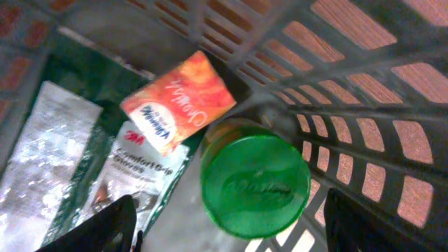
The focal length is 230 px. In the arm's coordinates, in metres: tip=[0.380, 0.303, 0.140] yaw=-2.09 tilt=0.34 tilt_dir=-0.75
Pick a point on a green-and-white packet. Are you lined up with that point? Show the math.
Green-and-white packet: at (140, 168)
Where the gripper would land: (219, 185)
Error right in the picture ≈ -0.056 m
Error up in the picture ≈ -0.007 m (measured in the arm's xy plane; from this camera angle, the point appears above the landing spot)
Picture right, in the arm's axes = (cos(yaw), sin(yaw)) = (cos(-2.09), sin(-2.09)) = (-0.496, -0.868)
Picture up, in the arm's axes = (-sin(yaw), cos(yaw)) = (0.868, -0.496)
Move = error right × picture right + error up × picture up = -0.056 × (-0.496, -0.868) + (-0.007) × (0.868, -0.496) = (0.022, 0.052) m
Goal = tip + move = (0.380, 0.303) + (0.022, 0.052) = (0.402, 0.355) m
Length of the move = √(0.022² + 0.052²) = 0.056 m
Lined up (within 0.02 m)? 0.056 ≥ 0.02, so no
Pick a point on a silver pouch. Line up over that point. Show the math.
Silver pouch: at (42, 161)
Where the gripper would land: (219, 185)
Error right in the picture ≈ -0.126 m
Error up in the picture ≈ -0.001 m
Picture right, in the arm's axes = (cos(yaw), sin(yaw)) = (cos(-2.09), sin(-2.09)) = (-0.496, -0.868)
Picture up, in the arm's axes = (-sin(yaw), cos(yaw)) = (0.868, -0.496)
Move = error right × picture right + error up × picture up = -0.126 × (-0.496, -0.868) + (-0.001) × (0.868, -0.496) = (0.062, 0.110) m
Goal = tip + move = (0.380, 0.303) + (0.062, 0.110) = (0.442, 0.413) m
Length of the move = √(0.062² + 0.110²) = 0.126 m
Lined up before the move (within 0.02 m)? 0.126 ≥ 0.02, so no
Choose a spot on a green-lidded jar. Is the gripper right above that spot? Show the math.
Green-lidded jar: at (255, 183)
Where the gripper would land: (219, 185)
Error right in the picture ≈ 0.019 m
Error up in the picture ≈ 0.001 m
Picture right, in the arm's axes = (cos(yaw), sin(yaw)) = (cos(-2.09), sin(-2.09)) = (-0.496, -0.868)
Picture up, in the arm's axes = (-sin(yaw), cos(yaw)) = (0.868, -0.496)
Move = error right × picture right + error up × picture up = 0.019 × (-0.496, -0.868) + 0.001 × (0.868, -0.496) = (-0.009, -0.017) m
Goal = tip + move = (0.380, 0.303) + (-0.009, -0.017) = (0.371, 0.286) m
Length of the move = √((-0.009)² + (-0.017)²) = 0.019 m
Lined up (within 0.02 m)? 0.019 < 0.02, so yes
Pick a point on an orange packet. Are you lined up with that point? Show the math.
Orange packet: at (178, 101)
Where the gripper would land: (219, 185)
Error right in the picture ≈ -0.026 m
Error up in the picture ≈ 0.043 m
Picture right, in the arm's axes = (cos(yaw), sin(yaw)) = (cos(-2.09), sin(-2.09)) = (-0.496, -0.868)
Picture up, in the arm's axes = (-sin(yaw), cos(yaw)) = (0.868, -0.496)
Move = error right × picture right + error up × picture up = -0.026 × (-0.496, -0.868) + 0.043 × (0.868, -0.496) = (0.050, 0.001) m
Goal = tip + move = (0.380, 0.303) + (0.050, 0.001) = (0.430, 0.304) m
Length of the move = √(0.050² + 0.001²) = 0.050 m
Lined up (within 0.02 m)? 0.050 ≥ 0.02, so no
